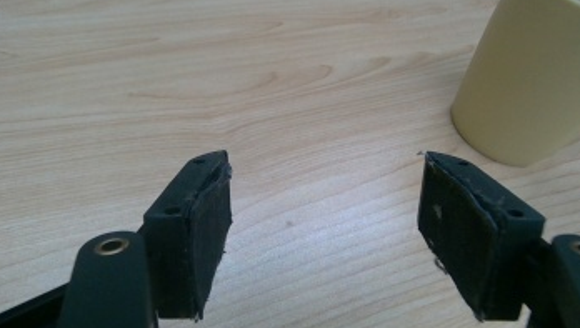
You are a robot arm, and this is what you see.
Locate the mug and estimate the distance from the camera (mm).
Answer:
(549, 75), 172 mm
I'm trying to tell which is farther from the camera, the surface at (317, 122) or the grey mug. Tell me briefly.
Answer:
I can't spot any grey mug.
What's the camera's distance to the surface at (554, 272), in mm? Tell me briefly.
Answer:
Around 63 mm.
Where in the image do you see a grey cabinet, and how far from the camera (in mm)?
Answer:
I can't tell, because I don't see any grey cabinet.
